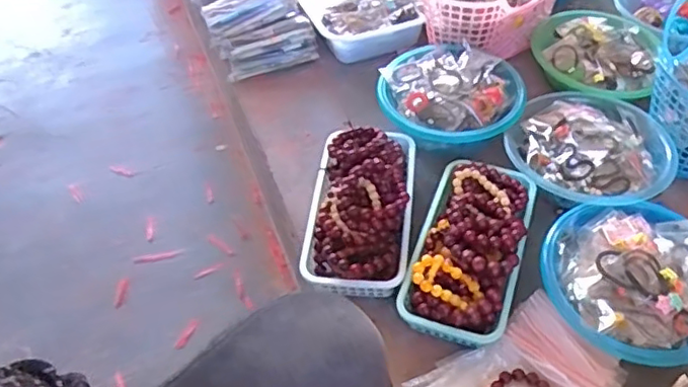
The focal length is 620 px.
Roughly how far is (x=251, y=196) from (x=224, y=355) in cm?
71.9

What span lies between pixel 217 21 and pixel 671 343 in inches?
34.97

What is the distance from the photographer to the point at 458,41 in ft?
3.292

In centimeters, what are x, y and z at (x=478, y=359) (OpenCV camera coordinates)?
(15.9, 19.3, 71.9)

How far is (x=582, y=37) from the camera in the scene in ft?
3.300

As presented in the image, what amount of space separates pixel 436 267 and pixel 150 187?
681 mm

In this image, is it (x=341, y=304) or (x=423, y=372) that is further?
(x=423, y=372)

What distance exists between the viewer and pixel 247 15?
111.9 centimetres

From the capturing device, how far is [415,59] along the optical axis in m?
0.986

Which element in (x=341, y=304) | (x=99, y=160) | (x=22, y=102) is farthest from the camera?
(x=22, y=102)

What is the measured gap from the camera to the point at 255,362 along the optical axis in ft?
1.481

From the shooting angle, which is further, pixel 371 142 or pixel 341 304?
pixel 371 142

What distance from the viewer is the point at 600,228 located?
74.5cm

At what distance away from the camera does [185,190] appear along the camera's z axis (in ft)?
3.958

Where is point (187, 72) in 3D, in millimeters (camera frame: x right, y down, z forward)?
(-345, -276, 1462)

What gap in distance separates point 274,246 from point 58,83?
0.699 metres

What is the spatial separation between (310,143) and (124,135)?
1.687 ft

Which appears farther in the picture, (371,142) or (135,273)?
(135,273)

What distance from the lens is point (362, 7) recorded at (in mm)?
1112

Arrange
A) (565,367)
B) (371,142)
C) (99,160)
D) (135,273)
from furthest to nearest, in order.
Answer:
(99,160)
(135,273)
(371,142)
(565,367)

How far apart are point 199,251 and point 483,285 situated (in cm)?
55.8

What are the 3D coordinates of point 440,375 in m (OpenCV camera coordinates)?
(0.112, 0.207, 0.710)

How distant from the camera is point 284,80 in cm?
113.6
